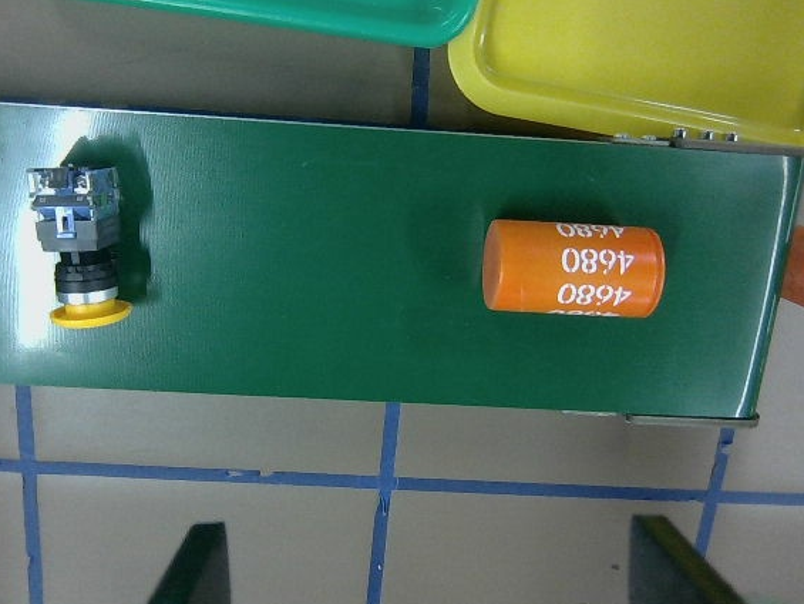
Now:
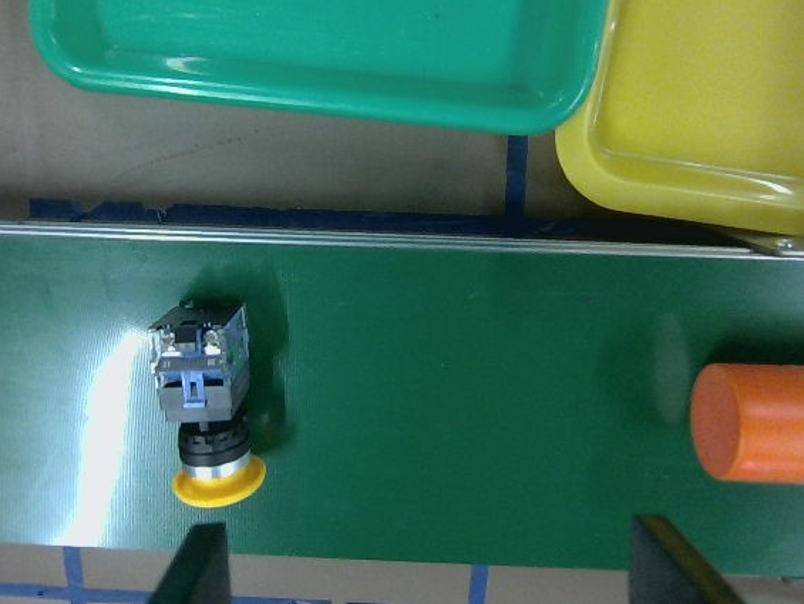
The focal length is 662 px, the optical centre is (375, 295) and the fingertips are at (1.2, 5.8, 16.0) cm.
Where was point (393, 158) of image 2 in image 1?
[317, 71]
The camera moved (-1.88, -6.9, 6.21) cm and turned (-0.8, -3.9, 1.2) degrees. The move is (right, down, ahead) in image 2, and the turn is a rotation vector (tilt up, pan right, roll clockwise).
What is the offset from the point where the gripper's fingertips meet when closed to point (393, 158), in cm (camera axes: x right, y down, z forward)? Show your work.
Same point in image 1: (317, 71)
Lens distortion: small
Corrected for the turn = (317, 71) rotated by (0.8, 3.9, -1.2) degrees = (357, 62)
Parallax in y = 62 − 158 = -96 px
Pixels from centre = 62 − 295 = -233 px
Depth = (focal length × move down − pixels from centre × move ahead) ÷ parallax = (662 × (-6.9) − (-233) × 6.21) ÷ (-96) = (-4567.8 − (-1446.93)) ÷ (-96) = -3120.87 ÷ (-96) = 32.5 cm
Right of the camera = (x − centre x) × depth ÷ focal length = (393 − 375) × 32.5 ÷ 662 = 0.9 cm
Down from the camera = (y − centre y) × depth ÷ focal length = (158 − 295) × 32.5 ÷ 662 = -6.7 cm
Offset = (right, down, depth) − fingertips = (0.9, -6.7, 32.5) − (1.2, 5.8, 16.0) = (-0.3, -12.5, 16.5) cm
Between the fingers? no
